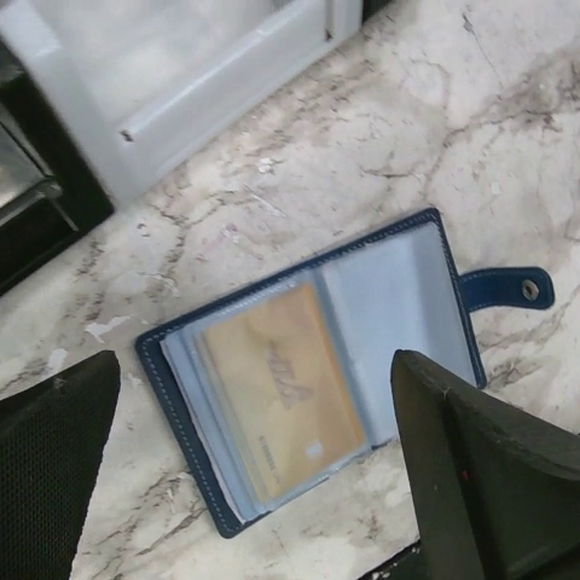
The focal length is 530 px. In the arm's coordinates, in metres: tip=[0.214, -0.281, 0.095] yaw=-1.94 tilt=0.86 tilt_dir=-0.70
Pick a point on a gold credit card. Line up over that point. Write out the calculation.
Gold credit card: at (280, 389)
Going straight down, the gripper lands at: (197, 327)
Error right in the picture ≈ 0.038 m
Error up in the picture ≈ -0.029 m
Picture right, in the arm's axes = (cos(yaw), sin(yaw)) = (cos(-1.94), sin(-1.94)) = (-0.361, -0.933)
Picture up, in the arm's axes = (-sin(yaw), cos(yaw)) = (0.933, -0.361)
Move = error right * picture right + error up * picture up = 0.038 * (-0.361, -0.933) + (-0.029) * (0.933, -0.361) = (-0.041, -0.025) m
New position = tip + move = (0.214, -0.281) + (-0.041, -0.025) = (0.173, -0.306) m
Distance to move = sqrt((-0.041)^2 + (-0.025)^2) = 0.048 m
Lined up already (within 0.02 m)? 0.048 >= 0.02, so no
